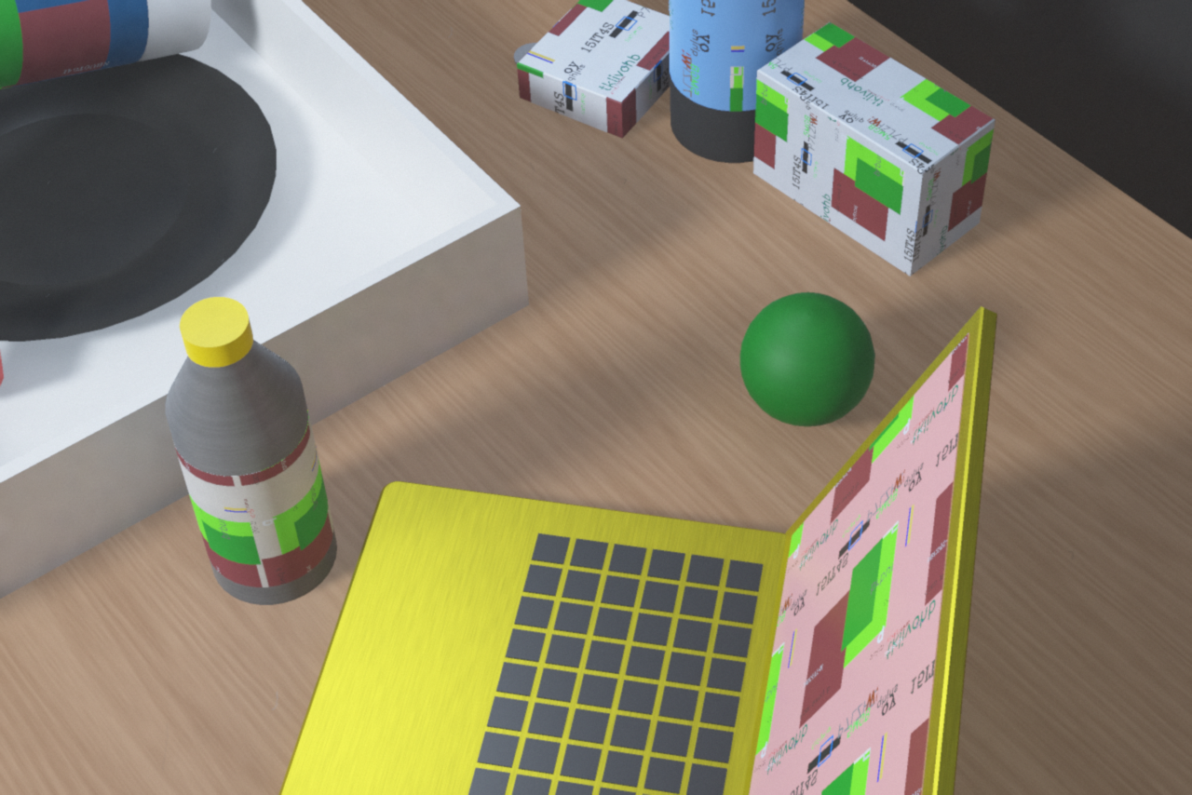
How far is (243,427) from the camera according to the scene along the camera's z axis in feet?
2.894

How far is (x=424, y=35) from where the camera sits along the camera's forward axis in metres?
1.256

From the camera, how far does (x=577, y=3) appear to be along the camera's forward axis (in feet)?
4.026

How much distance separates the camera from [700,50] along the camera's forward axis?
3.655ft

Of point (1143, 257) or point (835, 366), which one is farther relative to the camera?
point (1143, 257)

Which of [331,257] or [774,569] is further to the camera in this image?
[331,257]

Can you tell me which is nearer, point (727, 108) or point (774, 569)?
point (774, 569)

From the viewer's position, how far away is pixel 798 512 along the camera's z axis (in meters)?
1.000

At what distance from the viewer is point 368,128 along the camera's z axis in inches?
45.20

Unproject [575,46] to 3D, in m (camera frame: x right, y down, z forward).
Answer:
(-0.012, -0.211, 1.200)

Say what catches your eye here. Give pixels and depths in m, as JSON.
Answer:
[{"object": "ball", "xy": [807, 359], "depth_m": 0.986}]

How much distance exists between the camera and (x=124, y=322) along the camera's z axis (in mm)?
1097

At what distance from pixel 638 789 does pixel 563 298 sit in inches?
12.46

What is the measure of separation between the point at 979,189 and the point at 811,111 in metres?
0.104

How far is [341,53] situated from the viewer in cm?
113.0

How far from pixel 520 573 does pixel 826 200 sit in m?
0.301

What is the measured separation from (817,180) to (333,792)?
44.5cm

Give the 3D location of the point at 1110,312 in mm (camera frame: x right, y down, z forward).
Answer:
(278, -46, 1082)
